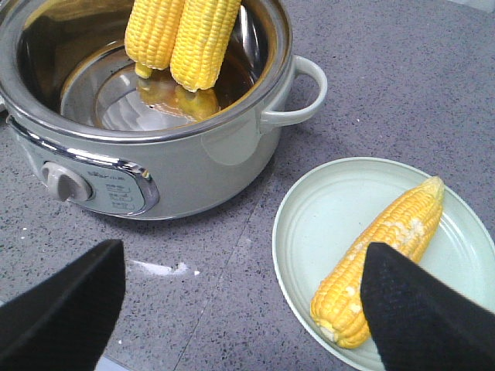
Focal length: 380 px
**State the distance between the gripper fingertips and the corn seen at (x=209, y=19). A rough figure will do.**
The gap from the gripper tips to the corn seen at (x=209, y=19) is around 27 cm.

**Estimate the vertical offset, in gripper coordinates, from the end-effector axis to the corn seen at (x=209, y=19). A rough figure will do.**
For the arm to point straight at the corn seen at (x=209, y=19), its up/down shift in the end effector's frame is 8 cm up.

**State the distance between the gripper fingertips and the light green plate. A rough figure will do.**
The gap from the gripper tips to the light green plate is around 27 cm.

